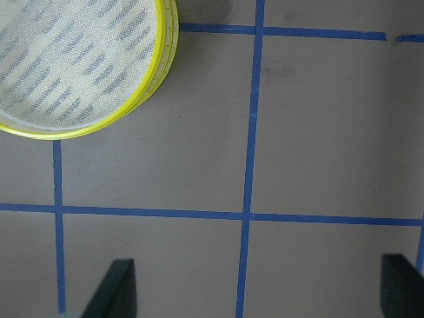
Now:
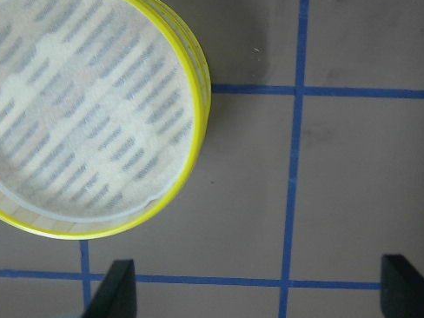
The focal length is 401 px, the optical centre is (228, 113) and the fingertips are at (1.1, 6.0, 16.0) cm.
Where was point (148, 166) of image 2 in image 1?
[116, 80]
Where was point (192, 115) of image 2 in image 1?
[156, 31]
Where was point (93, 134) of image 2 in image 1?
[68, 49]
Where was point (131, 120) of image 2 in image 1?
[103, 36]
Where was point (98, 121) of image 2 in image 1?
[73, 37]
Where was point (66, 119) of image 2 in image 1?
[44, 35]
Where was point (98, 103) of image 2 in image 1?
[73, 20]
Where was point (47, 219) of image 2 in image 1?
[22, 125]
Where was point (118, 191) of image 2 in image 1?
[89, 104]
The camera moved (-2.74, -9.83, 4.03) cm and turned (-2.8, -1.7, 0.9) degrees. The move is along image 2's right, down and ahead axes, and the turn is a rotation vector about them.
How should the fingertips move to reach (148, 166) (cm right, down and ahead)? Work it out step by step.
Same point in image 1: (116, 80)
Lens distortion: small
With the camera's turn undone = (116, 80) rotated by (2.8, 1.7, -0.9) degrees = (128, 62)
Parallax in y = 62 - 166 = -104 px
Pixels from centre = 62 - 113 = -51 px
Depth = (focal length · move down - pixels from centre · move ahead) / parallax = (401 · (-9.83) - (-51) · 4.03) / (-104) = (-3941.83 - (-205.53)) / (-104) = -3736.3 / (-104) = 35.9 cm
Right of the camera = (x - centre x) · depth / focal length = (148 - 228) · 35.9 / 401 = -7.2 cm
Down from the camera = (y - centre y) · depth / focal length = (166 - 113) · 35.9 / 401 = 4.7 cm
Offset = (right, down, depth) - fingertips = (-7.2, 4.7, 35.9) - (1.1, 6.0, 16.0) = (-8.3, -1.3, 19.9) cm
Would closing now pinch that exact spot? no
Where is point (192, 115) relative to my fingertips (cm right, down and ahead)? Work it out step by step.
Same point in image 1: (156, 31)
Lens distortion: small
With the camera's turn undone = (156, 31) rotated by (2.8, 1.7, -0.9) degrees = (166, 12)
Parallax in y = 12 - 115 = -103 px
Pixels from centre = 12 - 113 = -101 px
Depth = (focal length · move down - pixels from centre · move ahead) / parallax = (401 · (-9.83) - (-101) · 4.03) / (-103) = (-3941.83 - (-407.03)) / (-103) = -3534.8 / (-103) = 34.3 cm
Right of the camera = (x - centre x) · depth / focal length = (192 - 228) · 34.3 / 401 = -3.1 cm
Down from the camera = (y - centre y) · depth / focal length = (115 - 113) · 34.3 / 401 = 0.2 cm
Offset = (right, down, depth) - fingertips = (-3.1, 0.2, 34.3) - (1.1, 6.0, 16.0) = (-4.2, -5.8, 18.3) cm
Would closing now pinch that exact spot? no
